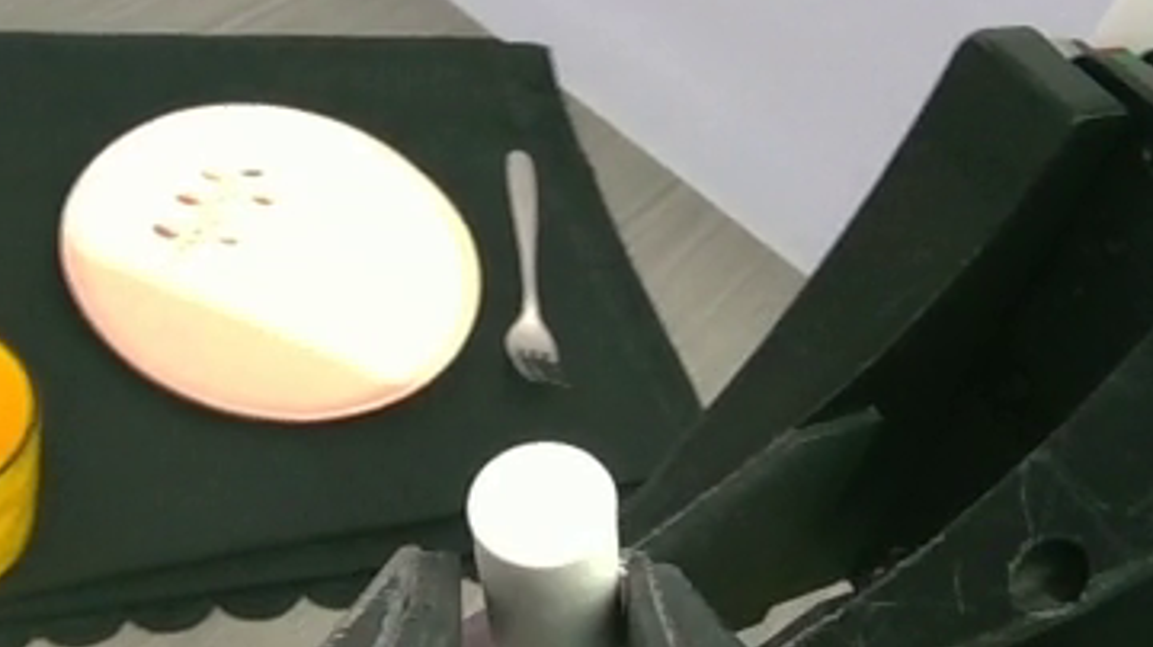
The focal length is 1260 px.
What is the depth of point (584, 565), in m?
0.131
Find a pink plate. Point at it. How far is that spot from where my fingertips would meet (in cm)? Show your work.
Where the fingertips would meet: at (538, 583), depth ≈ 14.9 cm
Pink plate: at (270, 261), depth ≈ 64.7 cm
Forward = object depth − fingertip depth = 64.7 − 14.9 = 49.8 cm
Right of the fingertips ≈ -14.9 cm
Down from the fingertips ≈ -10.5 cm
Straight-line distance = √(forward² + right² + down²) = √(49.8² + (-14.9)² + (-10.5)²) = 53.0 cm
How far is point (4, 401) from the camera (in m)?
0.490
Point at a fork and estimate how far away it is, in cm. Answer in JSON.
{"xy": [526, 267], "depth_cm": 70.8}
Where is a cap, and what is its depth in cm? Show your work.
Position in the image: (549, 568)
Edges: (480, 575), (620, 565)
Size in pixels = √((620 − 480)² + (575 − 565)²) = 140 px
Actual size ≈ 1.5 cm
Distance from the camera = focal length × actual size / size in pixels = 1260 × 1.5 / 140 = 13.5 cm
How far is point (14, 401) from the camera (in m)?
0.482
